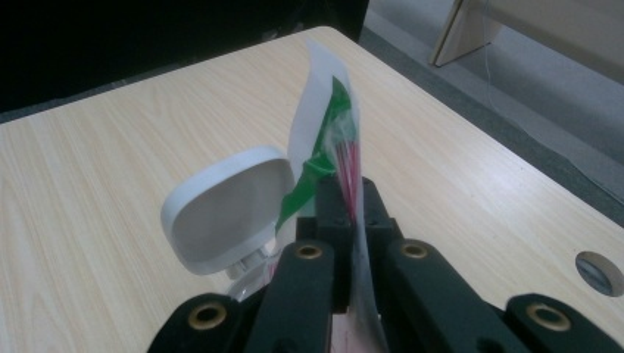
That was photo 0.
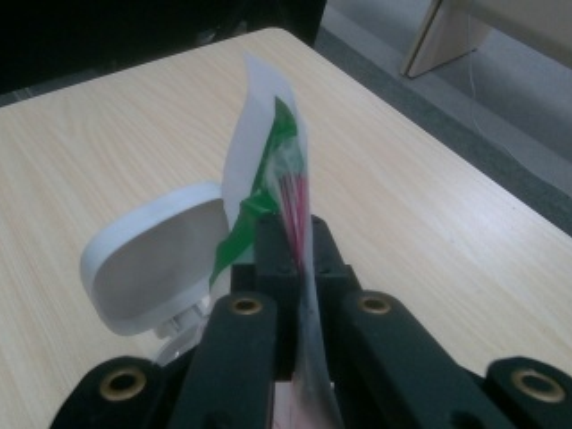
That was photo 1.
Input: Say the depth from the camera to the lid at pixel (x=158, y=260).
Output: approx. 157 mm
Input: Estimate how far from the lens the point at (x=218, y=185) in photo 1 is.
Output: approx. 160 mm
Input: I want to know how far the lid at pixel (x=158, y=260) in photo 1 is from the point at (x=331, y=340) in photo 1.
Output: approx. 102 mm
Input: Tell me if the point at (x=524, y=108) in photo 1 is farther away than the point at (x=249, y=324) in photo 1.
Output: yes
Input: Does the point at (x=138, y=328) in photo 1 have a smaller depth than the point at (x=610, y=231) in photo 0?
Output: yes
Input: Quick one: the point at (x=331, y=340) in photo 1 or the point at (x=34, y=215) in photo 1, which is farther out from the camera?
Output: the point at (x=34, y=215) in photo 1
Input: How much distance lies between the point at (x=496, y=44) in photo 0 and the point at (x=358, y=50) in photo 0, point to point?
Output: approx. 1749 mm
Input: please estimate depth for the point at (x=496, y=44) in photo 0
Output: approx. 1868 mm
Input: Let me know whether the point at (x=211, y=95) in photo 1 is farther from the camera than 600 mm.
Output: no
